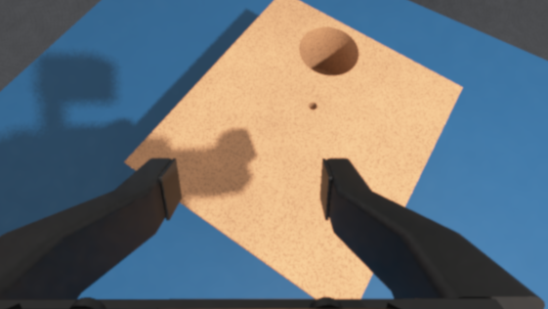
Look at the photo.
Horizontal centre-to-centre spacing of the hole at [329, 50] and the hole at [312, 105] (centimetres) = 5.0
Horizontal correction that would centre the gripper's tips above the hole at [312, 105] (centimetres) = 8.1
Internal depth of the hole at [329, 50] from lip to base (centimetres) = 5.2
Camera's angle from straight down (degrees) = 20
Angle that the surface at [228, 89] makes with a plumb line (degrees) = 90
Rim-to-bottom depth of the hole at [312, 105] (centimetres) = 0.7
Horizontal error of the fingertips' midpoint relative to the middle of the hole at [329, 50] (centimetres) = 13.0
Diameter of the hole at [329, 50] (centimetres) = 4.5
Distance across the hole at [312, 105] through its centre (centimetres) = 0.6
